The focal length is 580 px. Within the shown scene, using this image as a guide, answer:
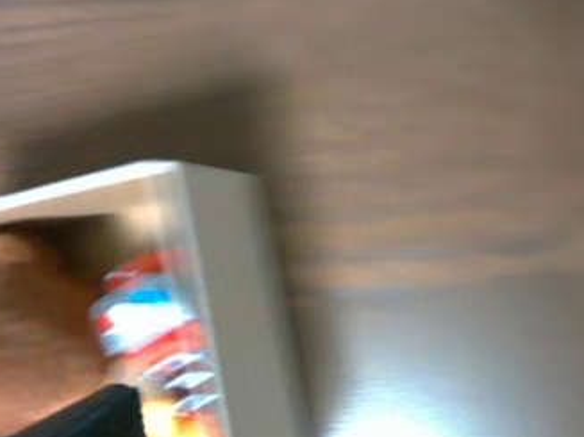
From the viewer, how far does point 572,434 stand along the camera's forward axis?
11.66 inches

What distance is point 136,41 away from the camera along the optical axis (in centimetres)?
38.4

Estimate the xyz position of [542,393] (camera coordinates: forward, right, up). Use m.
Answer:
(0.302, 0.138, -0.098)

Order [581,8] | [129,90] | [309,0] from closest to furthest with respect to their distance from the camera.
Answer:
[581,8] < [309,0] < [129,90]

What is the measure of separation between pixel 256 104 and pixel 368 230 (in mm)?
103

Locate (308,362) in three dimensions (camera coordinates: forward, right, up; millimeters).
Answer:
(348, 11, -86)

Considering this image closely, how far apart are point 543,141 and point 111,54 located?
27.1 cm

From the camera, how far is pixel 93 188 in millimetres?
288

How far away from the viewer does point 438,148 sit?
0.322 metres

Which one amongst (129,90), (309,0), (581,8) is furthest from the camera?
(129,90)

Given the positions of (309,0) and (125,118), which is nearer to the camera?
(309,0)

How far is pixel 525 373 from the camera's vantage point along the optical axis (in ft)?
1.001

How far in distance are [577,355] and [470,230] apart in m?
0.091

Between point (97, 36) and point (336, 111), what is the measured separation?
0.165 metres

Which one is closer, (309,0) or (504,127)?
(504,127)

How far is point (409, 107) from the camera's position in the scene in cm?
32.7

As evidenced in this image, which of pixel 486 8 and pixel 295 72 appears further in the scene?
pixel 295 72

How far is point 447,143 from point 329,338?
133 millimetres

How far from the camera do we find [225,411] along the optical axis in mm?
259

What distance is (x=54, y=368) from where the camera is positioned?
0.316 metres

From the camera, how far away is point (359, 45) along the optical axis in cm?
33.7

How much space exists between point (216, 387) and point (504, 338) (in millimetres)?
158

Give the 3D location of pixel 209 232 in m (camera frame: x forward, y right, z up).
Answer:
(0.280, -0.037, -0.007)
